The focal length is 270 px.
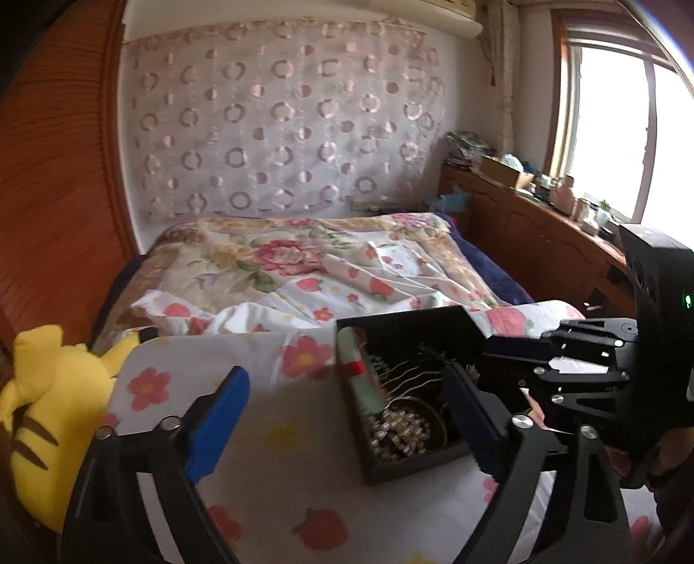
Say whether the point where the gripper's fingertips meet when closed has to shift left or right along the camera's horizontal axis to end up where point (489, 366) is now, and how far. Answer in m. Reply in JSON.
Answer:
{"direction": "right", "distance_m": 0.096}

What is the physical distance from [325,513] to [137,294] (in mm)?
819

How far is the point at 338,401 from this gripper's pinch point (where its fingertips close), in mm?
108

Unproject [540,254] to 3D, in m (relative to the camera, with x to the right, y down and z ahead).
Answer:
(1.087, -0.231, 1.198)

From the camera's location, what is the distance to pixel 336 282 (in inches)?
32.90

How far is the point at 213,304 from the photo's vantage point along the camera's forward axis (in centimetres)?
71.2

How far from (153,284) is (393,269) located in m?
0.81

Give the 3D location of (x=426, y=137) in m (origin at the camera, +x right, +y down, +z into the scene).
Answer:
(0.615, -1.217, 1.736)

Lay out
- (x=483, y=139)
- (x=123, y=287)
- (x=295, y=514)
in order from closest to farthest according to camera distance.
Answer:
1. (x=295, y=514)
2. (x=123, y=287)
3. (x=483, y=139)

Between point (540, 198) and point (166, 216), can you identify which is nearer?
point (540, 198)

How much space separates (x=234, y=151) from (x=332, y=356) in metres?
1.78

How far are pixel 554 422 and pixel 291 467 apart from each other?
17.8cm

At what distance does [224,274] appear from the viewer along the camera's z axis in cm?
83.2

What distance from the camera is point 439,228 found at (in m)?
1.19

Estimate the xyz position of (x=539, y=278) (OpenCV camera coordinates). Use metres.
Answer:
(1.096, -0.096, 1.232)

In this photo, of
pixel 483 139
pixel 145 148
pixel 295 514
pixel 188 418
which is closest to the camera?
pixel 188 418

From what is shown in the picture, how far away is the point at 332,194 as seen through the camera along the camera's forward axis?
6.218ft

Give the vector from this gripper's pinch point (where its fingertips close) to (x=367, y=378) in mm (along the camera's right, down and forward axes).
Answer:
(14, 20, 38)

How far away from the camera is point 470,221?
1741mm

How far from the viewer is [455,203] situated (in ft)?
5.44

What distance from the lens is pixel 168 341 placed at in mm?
256

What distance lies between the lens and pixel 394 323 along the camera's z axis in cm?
23.6

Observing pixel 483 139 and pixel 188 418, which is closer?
pixel 188 418

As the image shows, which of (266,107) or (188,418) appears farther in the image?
(266,107)

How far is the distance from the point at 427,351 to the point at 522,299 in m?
0.81

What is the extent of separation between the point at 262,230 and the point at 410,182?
133.3cm

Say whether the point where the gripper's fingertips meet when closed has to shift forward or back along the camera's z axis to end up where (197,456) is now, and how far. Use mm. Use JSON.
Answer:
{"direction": "back", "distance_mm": 69}
